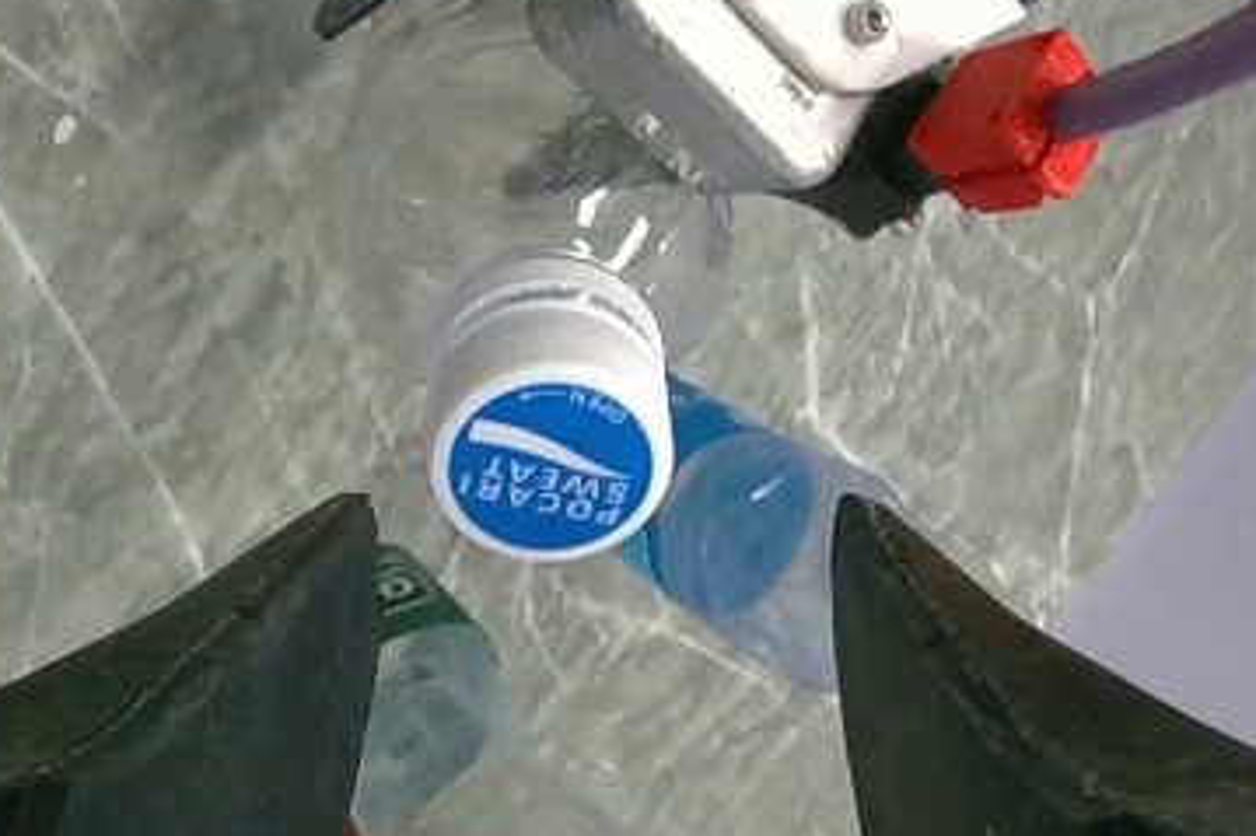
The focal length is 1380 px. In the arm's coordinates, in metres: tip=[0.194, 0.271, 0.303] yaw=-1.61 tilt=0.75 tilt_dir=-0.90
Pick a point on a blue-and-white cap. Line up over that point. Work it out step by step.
Blue-and-white cap: at (547, 449)
Where the gripper would land: (513, 462)
Offset right in the picture: about 0.004 m
Offset up in the picture: about 0.001 m
Picture right, in the arm's axes = (cos(yaw), sin(yaw)) = (cos(-1.61), sin(-1.61)) = (-0.039, -0.999)
Picture up, in the arm's axes = (-sin(yaw), cos(yaw)) = (0.999, -0.039)
Move = offset right * picture right + offset up * picture up = 0.004 * (-0.039, -0.999) + 0.001 * (0.999, -0.039) = (0.001, -0.004) m
New position = tip + move = (0.194, 0.271) + (0.001, -0.004) = (0.195, 0.267) m
Length of the move = sqrt(0.001^2 + (-0.004)^2) = 0.004 m
Lined up to begin with (within 0.02 m)? 0.004 < 0.02, so yes
